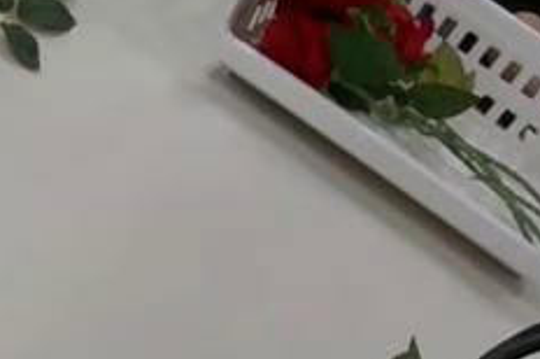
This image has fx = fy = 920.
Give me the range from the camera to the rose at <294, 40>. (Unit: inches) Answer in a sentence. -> Relative to the camera, the rose at <294, 40> sits at a depth of 28.6 inches.
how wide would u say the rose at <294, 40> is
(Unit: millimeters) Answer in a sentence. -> To fit around the rose at <294, 40>, the fingers should spread 56 millimeters.
